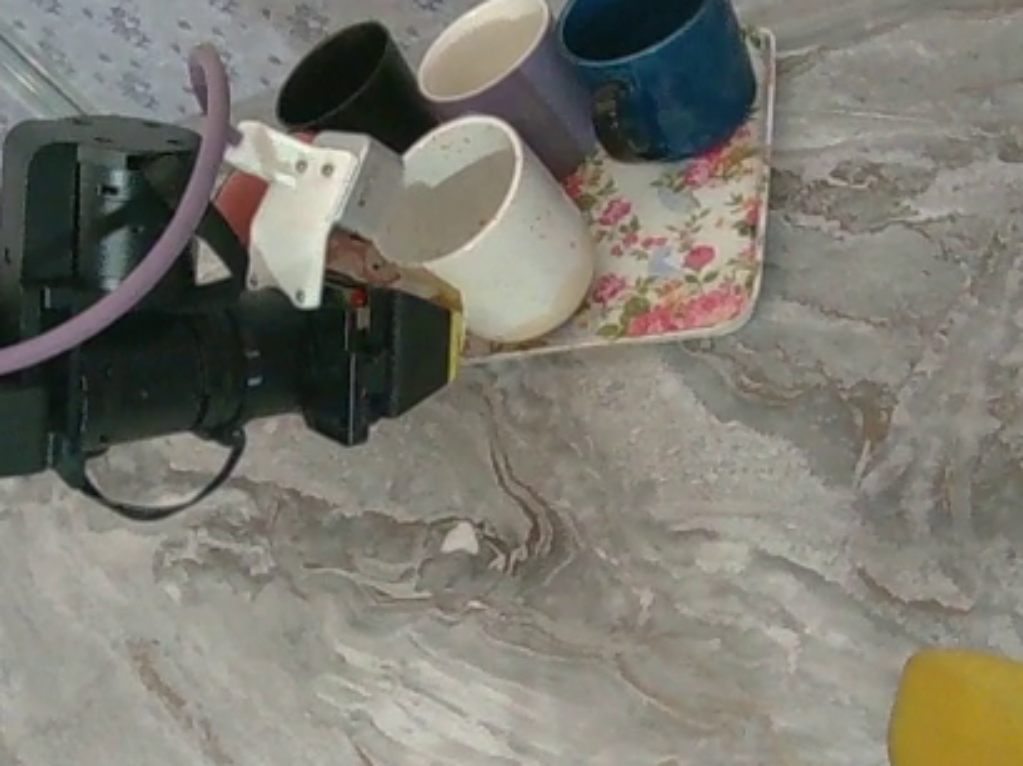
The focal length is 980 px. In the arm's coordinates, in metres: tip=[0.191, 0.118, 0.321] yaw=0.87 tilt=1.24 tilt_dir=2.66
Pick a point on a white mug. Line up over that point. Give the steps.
White mug: pixel (506, 241)
Where the gripper would land: below the picture
Gap right in the picture: about -0.077 m
Gap up in the picture: about 0.309 m
Picture right, in the arm's axes = (cos(yaw), sin(yaw)) = (cos(0.87), sin(0.87)) = (0.645, 0.764)
Picture up, in the arm's axes = (-sin(yaw), cos(yaw)) = (-0.764, 0.645)
Move = gap right * picture right + gap up * picture up = -0.077 * (0.645, 0.764) + 0.309 * (-0.764, 0.645) = (-0.286, 0.140) m
New position = tip + move = (0.191, 0.118) + (-0.286, 0.140) = (-0.095, 0.258) m
Length of the move = sqrt((-0.286)^2 + 0.140^2) = 0.318 m
Already lined up (within 0.02 m)? 0.318 >= 0.02, so no
